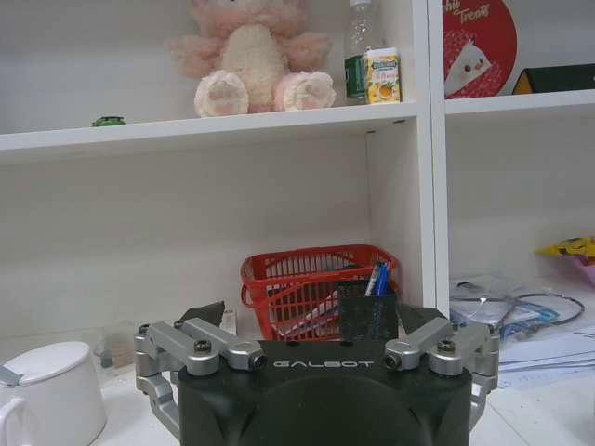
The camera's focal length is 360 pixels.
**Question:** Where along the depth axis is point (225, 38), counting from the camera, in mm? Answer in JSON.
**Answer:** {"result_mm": 569}

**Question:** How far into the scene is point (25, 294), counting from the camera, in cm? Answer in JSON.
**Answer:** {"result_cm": 69.1}

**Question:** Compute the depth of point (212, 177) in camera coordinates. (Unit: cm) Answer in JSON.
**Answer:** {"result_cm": 68.4}

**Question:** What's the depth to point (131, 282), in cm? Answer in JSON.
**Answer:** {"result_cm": 70.4}

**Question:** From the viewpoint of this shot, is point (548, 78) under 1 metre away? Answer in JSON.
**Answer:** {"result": true}

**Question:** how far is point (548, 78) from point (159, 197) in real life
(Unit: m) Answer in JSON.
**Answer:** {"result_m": 0.721}

